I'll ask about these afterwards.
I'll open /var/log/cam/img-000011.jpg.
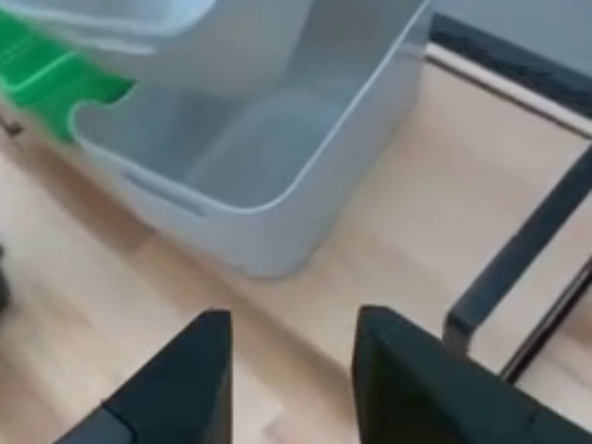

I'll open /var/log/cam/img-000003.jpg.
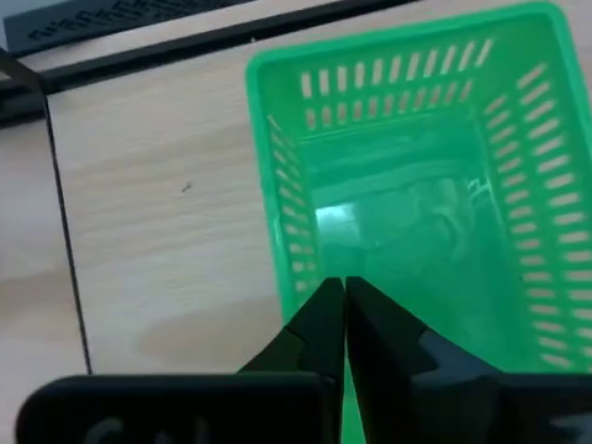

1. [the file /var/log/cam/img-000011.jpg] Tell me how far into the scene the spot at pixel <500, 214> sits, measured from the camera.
Around 44.4 cm.
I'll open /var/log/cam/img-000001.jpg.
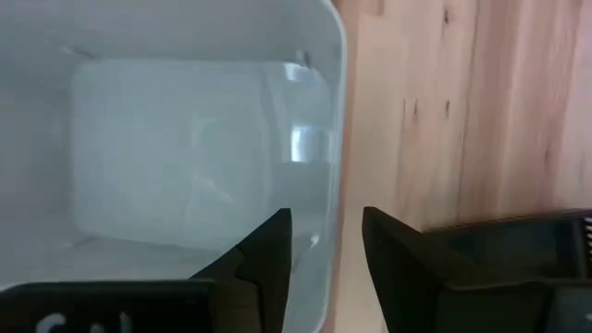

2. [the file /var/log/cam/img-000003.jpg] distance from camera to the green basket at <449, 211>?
Its depth is about 19.0 cm.
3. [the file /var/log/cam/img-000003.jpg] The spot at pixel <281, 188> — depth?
It's roughly 15.0 cm from the lens.
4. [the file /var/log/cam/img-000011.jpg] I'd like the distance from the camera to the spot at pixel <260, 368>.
Depth: 45.8 cm.
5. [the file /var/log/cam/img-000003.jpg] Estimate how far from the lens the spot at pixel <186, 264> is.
Its depth is about 19.8 cm.
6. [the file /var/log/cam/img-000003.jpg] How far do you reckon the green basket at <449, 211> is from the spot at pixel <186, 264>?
Close to 13.0 cm.
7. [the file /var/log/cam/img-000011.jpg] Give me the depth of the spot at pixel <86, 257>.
Depth: 51.9 cm.
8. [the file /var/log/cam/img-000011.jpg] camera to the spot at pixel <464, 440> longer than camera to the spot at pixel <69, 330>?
no
